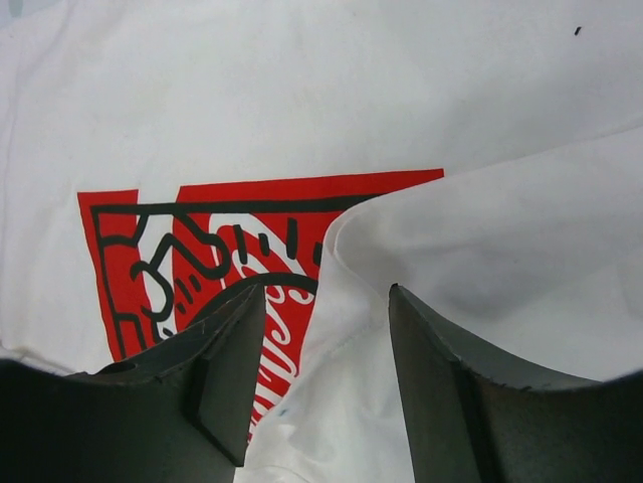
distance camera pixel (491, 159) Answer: 15.5 cm
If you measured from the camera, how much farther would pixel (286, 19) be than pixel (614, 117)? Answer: 4.6 cm
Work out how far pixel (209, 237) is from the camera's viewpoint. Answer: 23.0 cm
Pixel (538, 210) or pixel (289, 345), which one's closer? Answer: Pixel (538, 210)
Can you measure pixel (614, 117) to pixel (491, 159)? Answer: 4.1 cm
